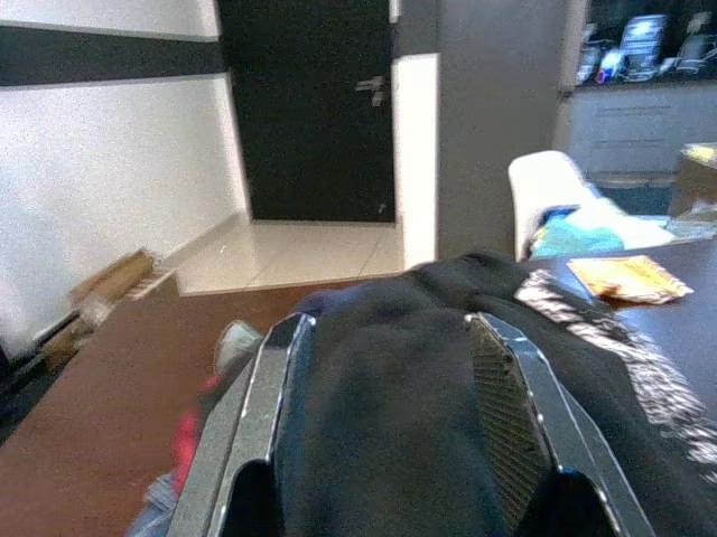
Question: What's the depth of the spot at (630, 498) in this frame? Reply in plain English.
Answer: Roughly 6 cm.

Question: What's the depth of the spot at (634, 270) in this frame? Reply in plain English.
Answer: Roughly 68 cm.

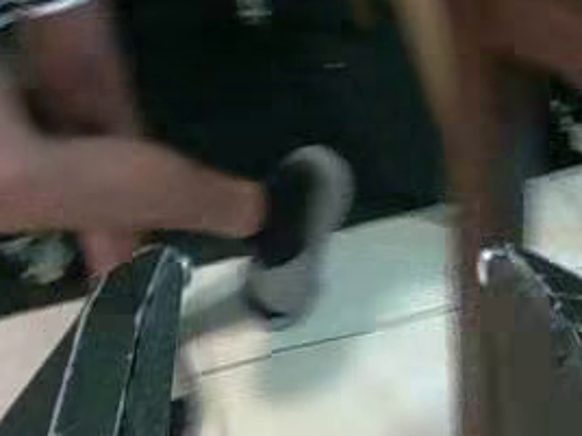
Question: What's the depth of the spot at (517, 40) in this frame? Reply in plain English.
Answer: Roughly 50 cm.

Question: What's the depth of the spot at (72, 278) in this frame? Reply in plain English.
Answer: Roughly 135 cm.

